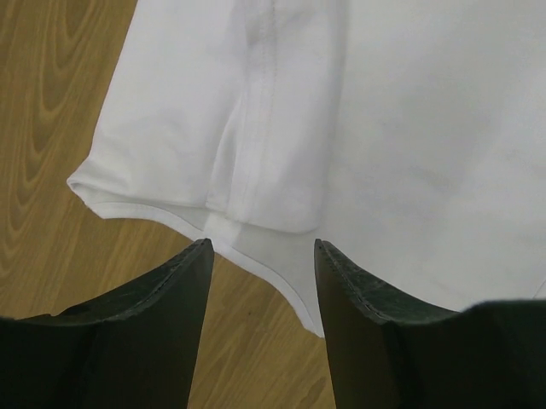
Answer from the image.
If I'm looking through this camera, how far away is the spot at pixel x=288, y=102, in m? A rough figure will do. Approx. 0.21 metres.
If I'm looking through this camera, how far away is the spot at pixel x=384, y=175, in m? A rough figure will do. Approx. 0.21 metres.
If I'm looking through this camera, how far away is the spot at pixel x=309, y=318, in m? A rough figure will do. Approx. 0.25 metres.
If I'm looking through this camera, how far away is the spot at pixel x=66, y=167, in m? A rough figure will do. Approx. 0.26 metres.
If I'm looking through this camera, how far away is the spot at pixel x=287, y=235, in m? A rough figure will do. Approx. 0.24 metres.
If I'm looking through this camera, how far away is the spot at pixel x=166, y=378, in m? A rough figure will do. Approx. 0.09 metres.
